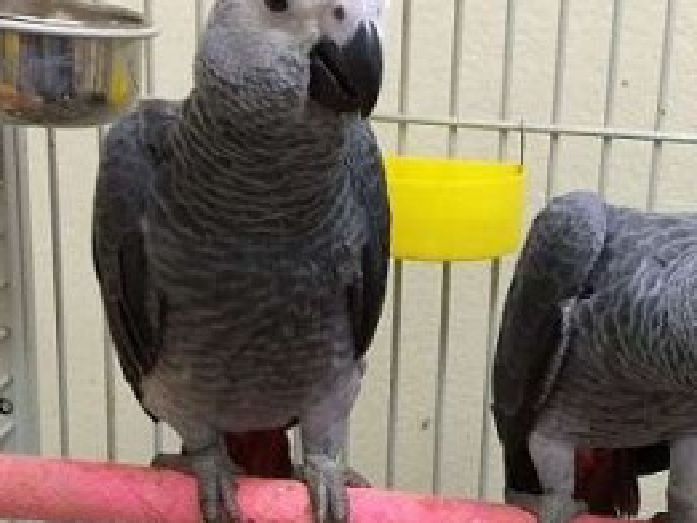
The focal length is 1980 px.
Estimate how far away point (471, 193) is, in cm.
102.0
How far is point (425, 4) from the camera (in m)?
1.199
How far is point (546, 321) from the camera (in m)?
0.879
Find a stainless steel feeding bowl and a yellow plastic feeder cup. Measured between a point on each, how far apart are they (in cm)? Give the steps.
Stainless steel feeding bowl: at (22, 54), depth: about 94.6 cm
Yellow plastic feeder cup: at (452, 209), depth: about 102.3 cm
Gap in the image plane: about 21.3 cm
Depth gap = 102.3 - 94.6 = 7.7 cm
Distance = sqrt(gap in the image plane^2 + depth gap^2) = sqrt(21.3^2 + 7.7^2) = 22.6 cm
